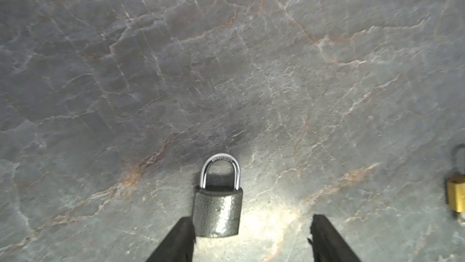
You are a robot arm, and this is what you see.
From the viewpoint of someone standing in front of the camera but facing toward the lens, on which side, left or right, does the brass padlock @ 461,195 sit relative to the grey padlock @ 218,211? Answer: left
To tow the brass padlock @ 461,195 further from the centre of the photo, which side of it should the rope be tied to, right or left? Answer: right
